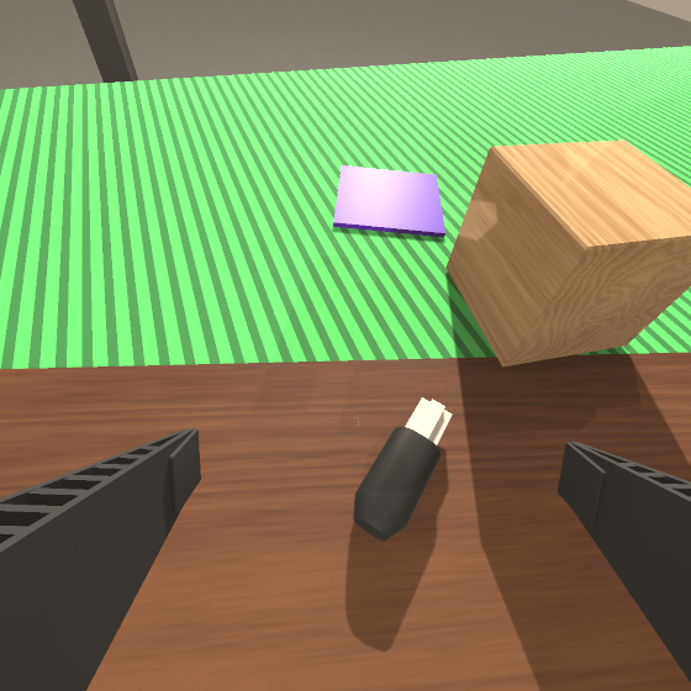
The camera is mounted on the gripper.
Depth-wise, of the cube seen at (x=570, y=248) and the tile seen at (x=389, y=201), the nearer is the cube.
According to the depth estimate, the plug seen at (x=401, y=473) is 112 mm from the camera.
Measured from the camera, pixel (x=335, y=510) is 119 mm away.
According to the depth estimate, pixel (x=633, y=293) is 133 mm from the camera.
